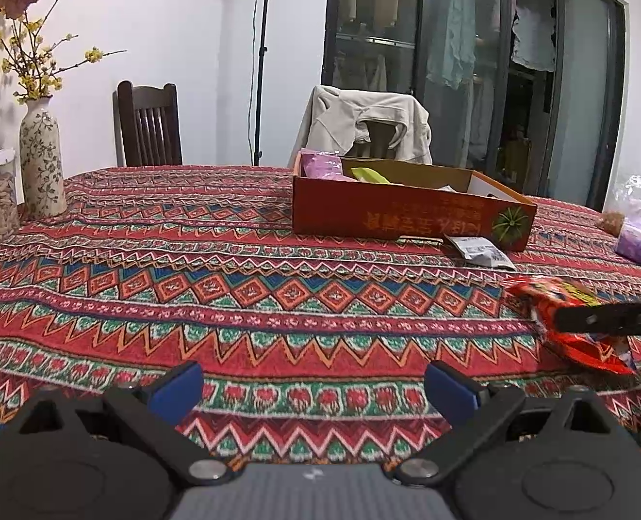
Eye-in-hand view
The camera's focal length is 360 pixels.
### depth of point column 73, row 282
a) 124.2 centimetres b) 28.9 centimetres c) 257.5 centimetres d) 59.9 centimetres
b

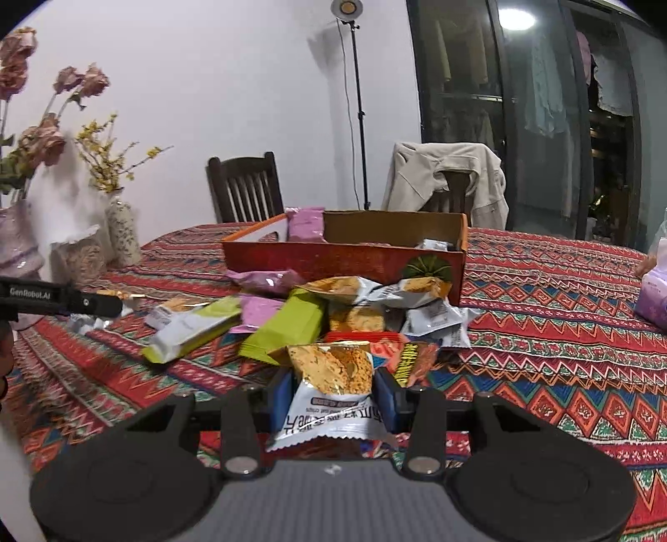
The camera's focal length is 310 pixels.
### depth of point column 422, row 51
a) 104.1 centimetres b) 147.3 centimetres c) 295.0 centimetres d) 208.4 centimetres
b

